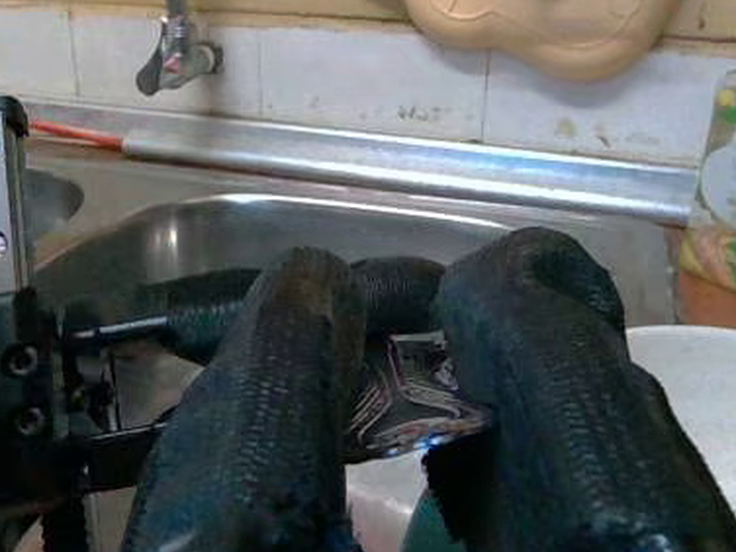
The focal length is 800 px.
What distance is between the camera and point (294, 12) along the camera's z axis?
0.61m

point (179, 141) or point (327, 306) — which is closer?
point (327, 306)

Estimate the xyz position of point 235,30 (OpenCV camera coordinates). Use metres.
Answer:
(-0.110, -0.202, 0.624)

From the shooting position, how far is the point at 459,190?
1.886ft

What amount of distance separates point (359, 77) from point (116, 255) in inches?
9.07

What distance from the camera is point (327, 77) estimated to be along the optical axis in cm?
61.5

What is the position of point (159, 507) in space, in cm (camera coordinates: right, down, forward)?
(-1.6, 1.8, 6.2)

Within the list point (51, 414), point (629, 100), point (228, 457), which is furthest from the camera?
point (629, 100)

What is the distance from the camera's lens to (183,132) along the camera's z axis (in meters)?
0.65

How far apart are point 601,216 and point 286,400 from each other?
504mm

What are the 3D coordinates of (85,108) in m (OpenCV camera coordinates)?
(-0.257, -0.151, 0.687)

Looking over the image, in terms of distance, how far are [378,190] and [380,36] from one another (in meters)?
0.12

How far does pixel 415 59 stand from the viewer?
58.6 centimetres

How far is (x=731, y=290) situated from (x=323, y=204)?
0.869 feet

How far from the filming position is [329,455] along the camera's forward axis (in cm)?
6.5

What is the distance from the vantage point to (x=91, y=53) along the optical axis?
2.197 ft

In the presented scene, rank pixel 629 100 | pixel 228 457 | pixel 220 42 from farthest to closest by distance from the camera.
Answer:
pixel 220 42, pixel 629 100, pixel 228 457

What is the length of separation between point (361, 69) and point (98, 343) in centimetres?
48.8

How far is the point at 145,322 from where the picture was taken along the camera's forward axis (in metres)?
0.15

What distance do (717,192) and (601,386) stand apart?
0.42 meters

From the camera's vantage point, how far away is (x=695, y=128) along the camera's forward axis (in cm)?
54.5

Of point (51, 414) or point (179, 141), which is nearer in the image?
point (51, 414)

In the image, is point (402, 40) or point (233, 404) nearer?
point (233, 404)
